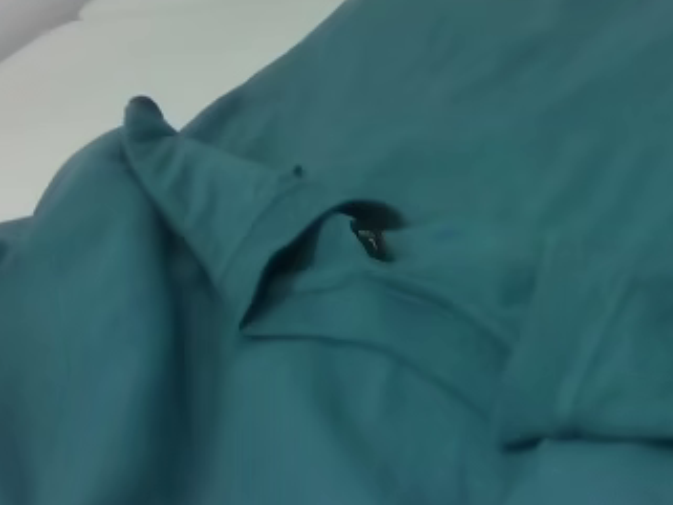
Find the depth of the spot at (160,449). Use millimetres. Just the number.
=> 405
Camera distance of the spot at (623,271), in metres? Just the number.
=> 0.384
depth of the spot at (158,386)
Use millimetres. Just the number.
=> 424
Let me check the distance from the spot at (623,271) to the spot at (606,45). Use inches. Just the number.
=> 7.2
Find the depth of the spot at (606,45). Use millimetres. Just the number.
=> 537
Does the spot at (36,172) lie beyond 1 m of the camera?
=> no
